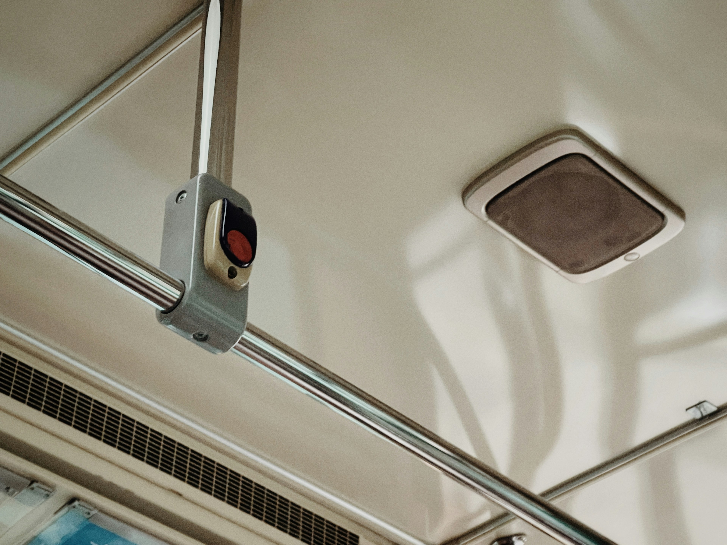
[INFO] distance from camera to the white vent frame near (554, 152): 1.47 m
[INFO] closest to lens, the square ceiling vent near (573, 207) or the beige button housing near (218, 254): the beige button housing
[INFO] Euclidean the square ceiling vent near (573, 207)–the beige button housing near (218, 254): 0.66 m
[INFO] the point at (591, 136) or the metal bracket near (187, 264) nearer camera: the metal bracket near (187, 264)
[INFO] the point at (288, 295) distance from the point at (346, 124): 0.32 m
